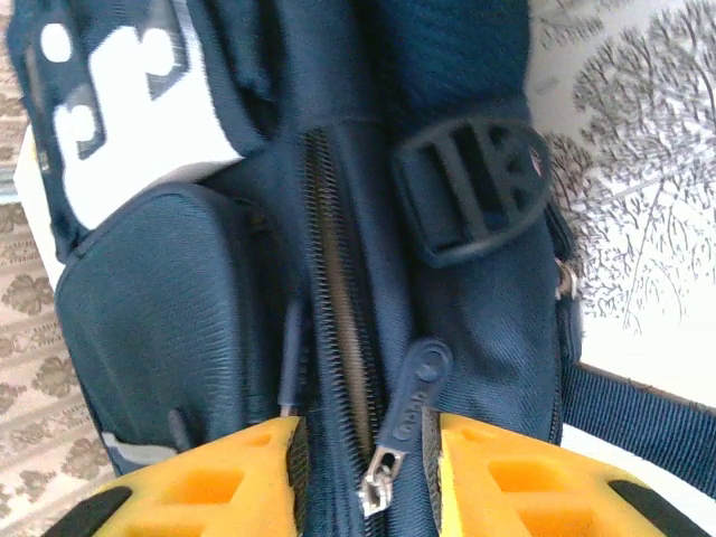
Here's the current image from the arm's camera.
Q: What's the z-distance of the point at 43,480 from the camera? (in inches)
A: Roughly 25.7 inches.
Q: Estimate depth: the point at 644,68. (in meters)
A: 0.117 meters.
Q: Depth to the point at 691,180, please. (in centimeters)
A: That's 11.6 centimeters.
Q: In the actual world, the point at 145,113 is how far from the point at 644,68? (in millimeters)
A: It's about 157 millimeters.
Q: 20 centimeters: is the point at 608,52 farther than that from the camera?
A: No.
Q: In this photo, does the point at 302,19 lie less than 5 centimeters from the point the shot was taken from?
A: No.
